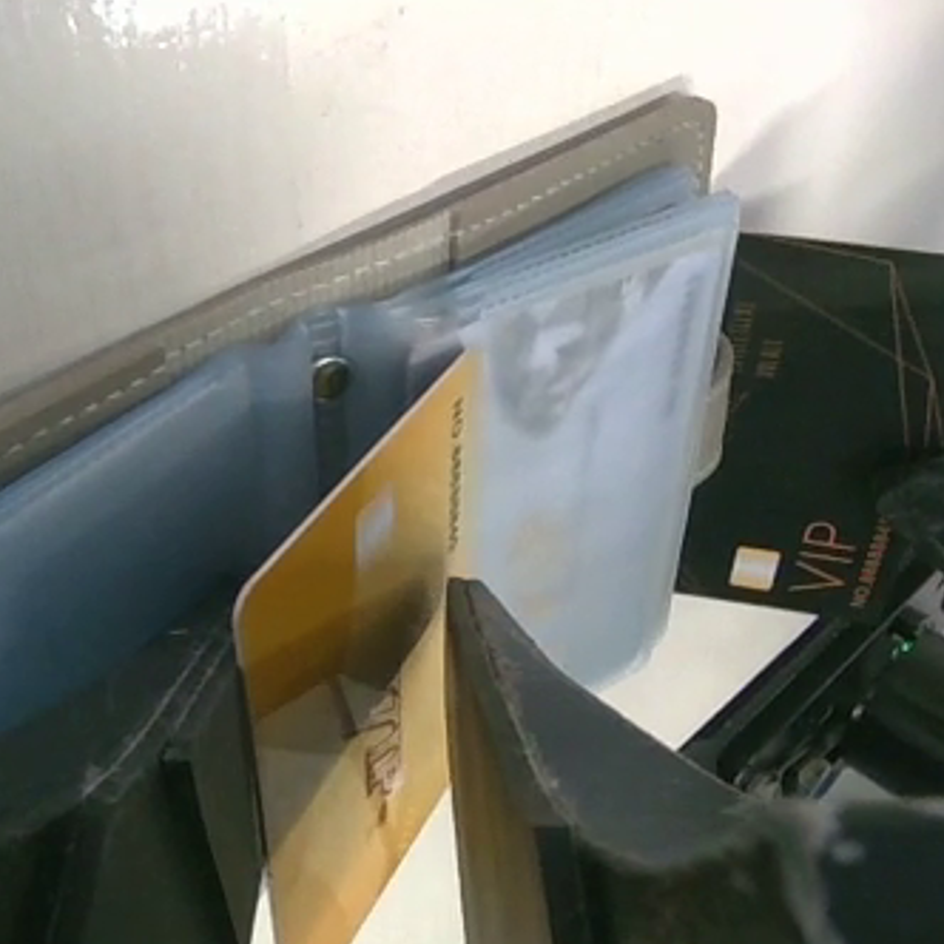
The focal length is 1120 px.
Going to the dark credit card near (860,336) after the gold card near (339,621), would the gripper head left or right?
right
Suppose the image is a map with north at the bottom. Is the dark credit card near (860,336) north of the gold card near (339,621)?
no
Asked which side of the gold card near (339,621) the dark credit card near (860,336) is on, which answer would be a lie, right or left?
left
